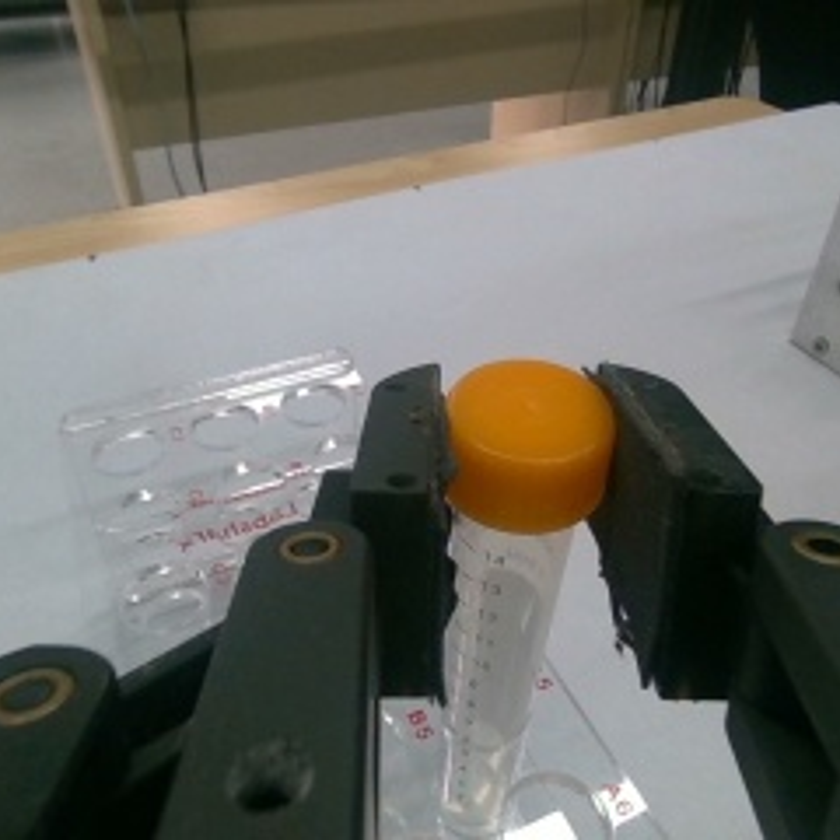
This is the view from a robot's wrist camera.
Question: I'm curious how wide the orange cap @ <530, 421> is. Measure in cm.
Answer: Approx. 1.9 centimetres.

